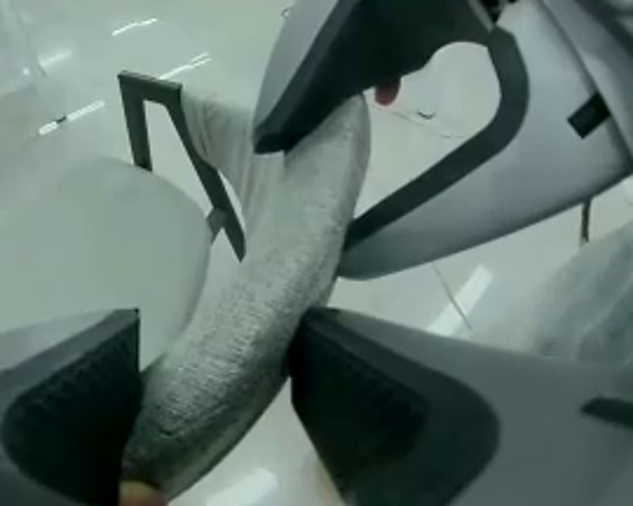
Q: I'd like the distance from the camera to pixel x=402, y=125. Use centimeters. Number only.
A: 127.9
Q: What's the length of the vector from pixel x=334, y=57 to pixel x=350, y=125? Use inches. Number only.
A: 1.1
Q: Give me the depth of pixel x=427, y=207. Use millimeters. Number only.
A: 105
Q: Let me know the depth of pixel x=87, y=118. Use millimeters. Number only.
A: 1208
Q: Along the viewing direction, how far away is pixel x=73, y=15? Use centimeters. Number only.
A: 166.9
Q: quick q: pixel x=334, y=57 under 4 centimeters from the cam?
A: nope
